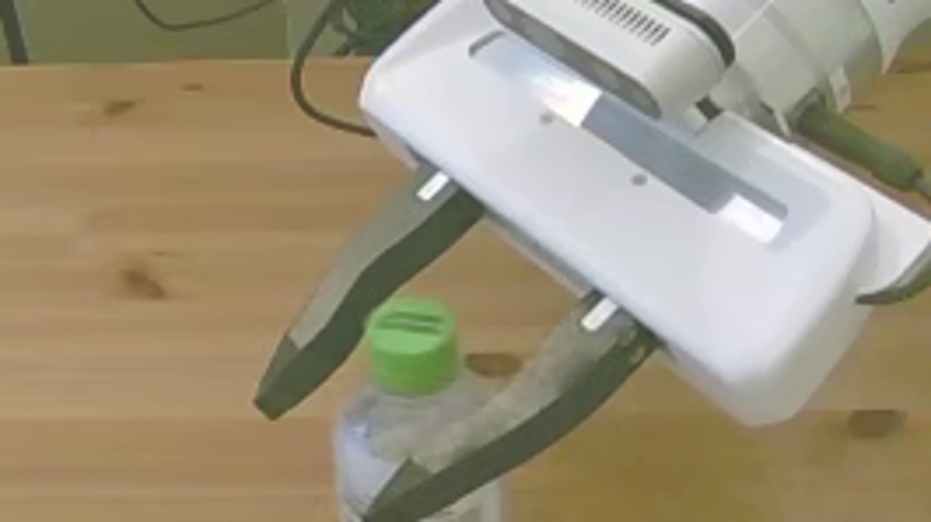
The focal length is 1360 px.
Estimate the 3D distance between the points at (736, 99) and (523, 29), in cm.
8.8
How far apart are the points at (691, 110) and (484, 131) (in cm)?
7.3
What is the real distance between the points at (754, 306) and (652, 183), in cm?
5.7
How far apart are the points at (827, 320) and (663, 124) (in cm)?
8.6
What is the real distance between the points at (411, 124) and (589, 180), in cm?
7.6
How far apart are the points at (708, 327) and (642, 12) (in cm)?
11.2
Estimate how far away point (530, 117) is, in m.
0.467
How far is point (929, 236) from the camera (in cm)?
40.3
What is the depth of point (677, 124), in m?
0.442
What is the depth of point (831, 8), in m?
0.437
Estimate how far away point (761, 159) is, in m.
0.422
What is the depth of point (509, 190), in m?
0.451
